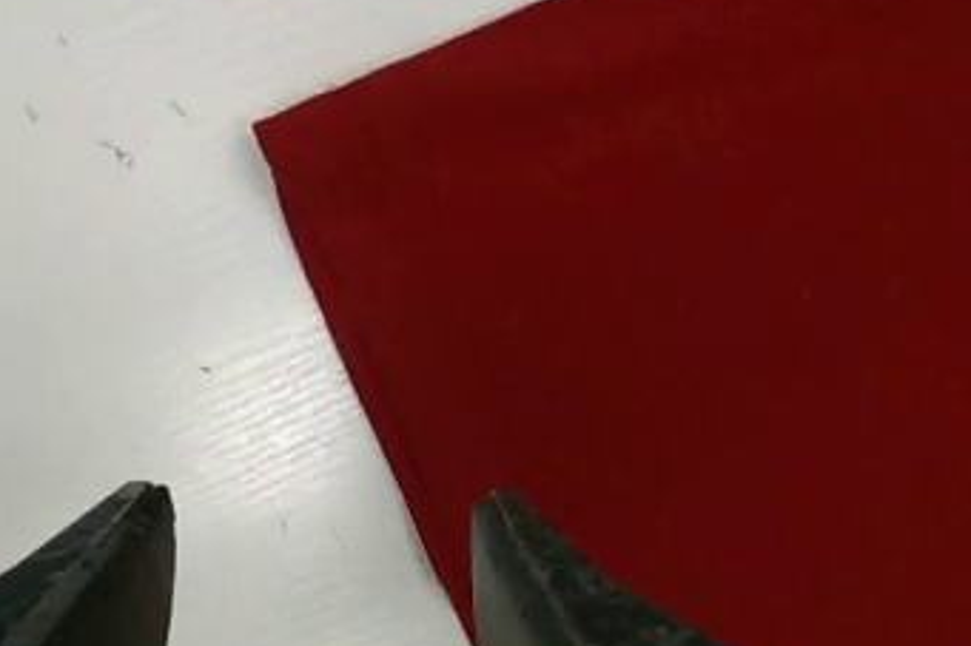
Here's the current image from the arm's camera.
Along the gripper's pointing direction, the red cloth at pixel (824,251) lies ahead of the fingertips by twelve centimetres.
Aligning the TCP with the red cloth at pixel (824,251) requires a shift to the right.
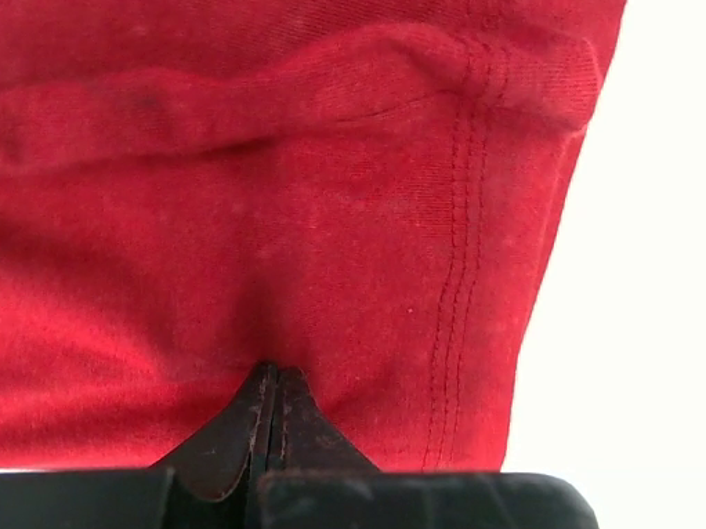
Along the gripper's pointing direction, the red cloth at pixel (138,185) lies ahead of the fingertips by two centimetres.
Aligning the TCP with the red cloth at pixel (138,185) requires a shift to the left.
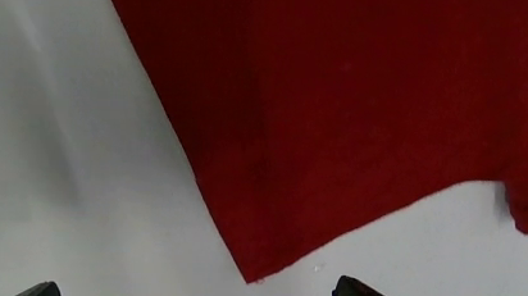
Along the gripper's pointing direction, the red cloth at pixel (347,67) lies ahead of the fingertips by six centimetres.
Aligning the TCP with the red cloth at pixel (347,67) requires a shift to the right.
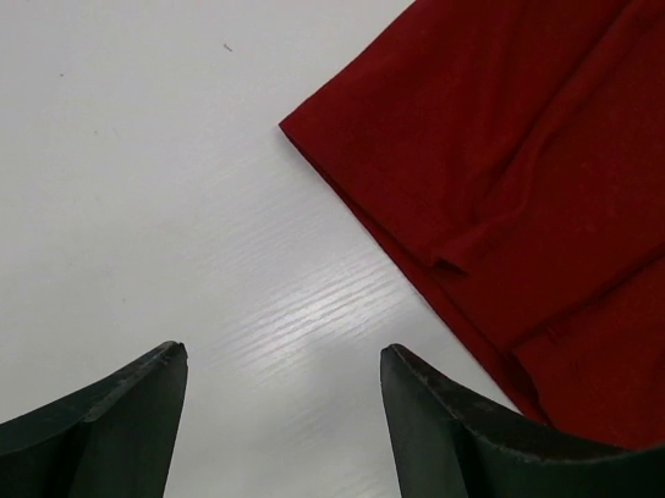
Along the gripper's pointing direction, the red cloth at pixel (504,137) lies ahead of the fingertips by thirteen centimetres.
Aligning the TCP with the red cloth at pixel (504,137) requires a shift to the right.
